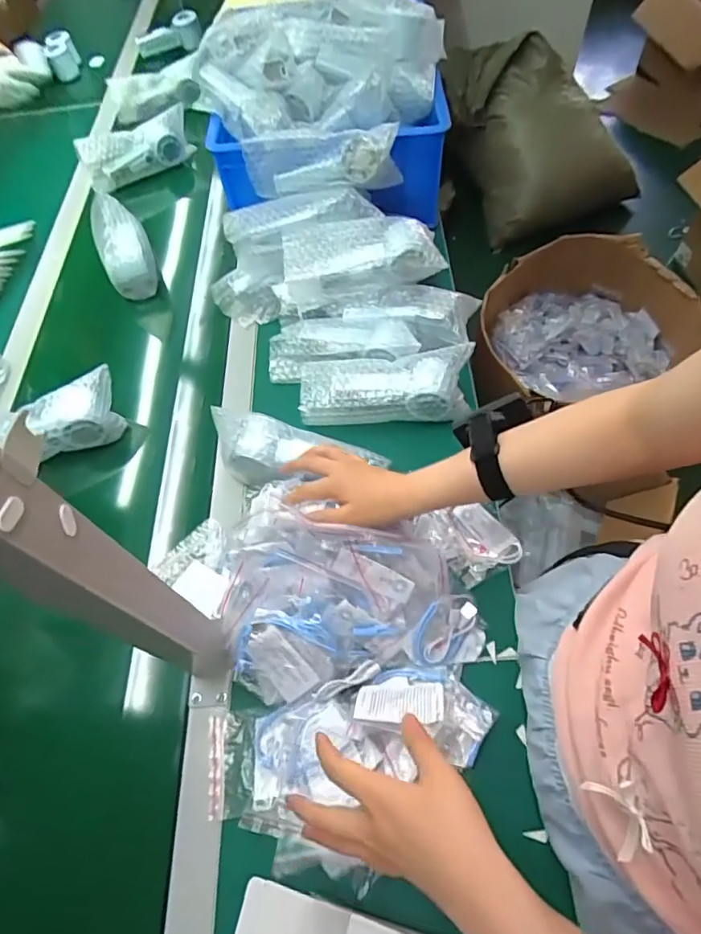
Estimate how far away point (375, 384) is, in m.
0.63
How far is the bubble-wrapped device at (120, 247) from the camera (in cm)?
84.6
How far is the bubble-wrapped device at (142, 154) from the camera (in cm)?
98.4
